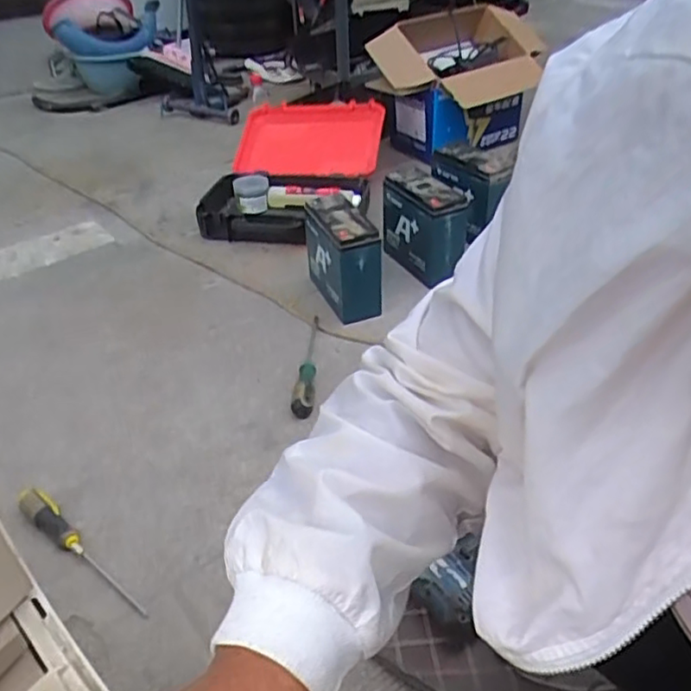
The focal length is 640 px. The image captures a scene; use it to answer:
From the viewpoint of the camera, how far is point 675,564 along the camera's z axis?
248mm

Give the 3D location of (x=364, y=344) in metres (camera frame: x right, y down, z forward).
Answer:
(0.033, -0.002, 1.154)

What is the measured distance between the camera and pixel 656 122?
8.93 inches

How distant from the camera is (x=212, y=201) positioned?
1.514 meters

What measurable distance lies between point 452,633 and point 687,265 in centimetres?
56.2

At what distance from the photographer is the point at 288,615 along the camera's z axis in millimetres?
277

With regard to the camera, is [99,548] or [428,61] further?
[428,61]

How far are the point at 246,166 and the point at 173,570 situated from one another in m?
1.190

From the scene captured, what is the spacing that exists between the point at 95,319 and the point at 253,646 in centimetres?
106.4

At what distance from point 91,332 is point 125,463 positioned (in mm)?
364

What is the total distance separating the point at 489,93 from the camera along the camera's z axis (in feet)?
6.139

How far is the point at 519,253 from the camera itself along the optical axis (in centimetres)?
26.3

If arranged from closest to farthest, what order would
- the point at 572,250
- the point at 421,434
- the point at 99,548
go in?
the point at 572,250 → the point at 421,434 → the point at 99,548

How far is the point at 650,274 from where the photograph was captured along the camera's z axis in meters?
0.220

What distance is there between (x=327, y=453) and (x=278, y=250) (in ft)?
3.686

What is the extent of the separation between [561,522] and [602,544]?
0.054ft

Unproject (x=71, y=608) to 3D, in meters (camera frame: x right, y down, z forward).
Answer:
(-0.313, 0.300, 0.736)

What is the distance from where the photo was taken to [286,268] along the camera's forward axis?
133.8 cm

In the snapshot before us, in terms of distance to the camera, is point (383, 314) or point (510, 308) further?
point (383, 314)

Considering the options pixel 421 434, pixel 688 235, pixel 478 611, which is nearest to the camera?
pixel 688 235

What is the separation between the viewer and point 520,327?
0.259 meters

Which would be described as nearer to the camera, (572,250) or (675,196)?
(675,196)

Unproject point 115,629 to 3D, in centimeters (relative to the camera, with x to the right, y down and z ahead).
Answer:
(-25.5, 31.5, 71.6)
